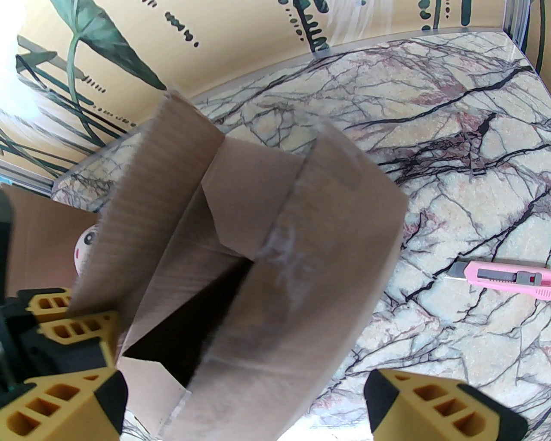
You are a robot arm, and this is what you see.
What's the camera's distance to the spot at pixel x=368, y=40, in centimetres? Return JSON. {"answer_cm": 33.7}
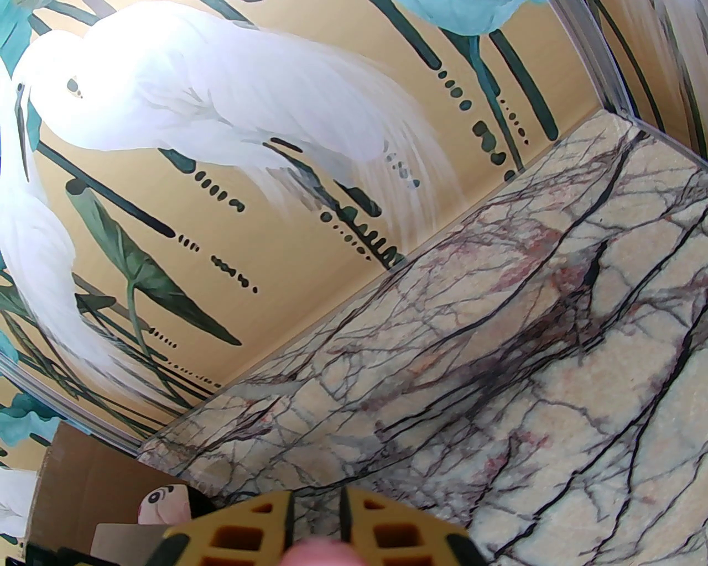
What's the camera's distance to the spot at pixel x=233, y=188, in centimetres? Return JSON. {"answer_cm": 42.0}
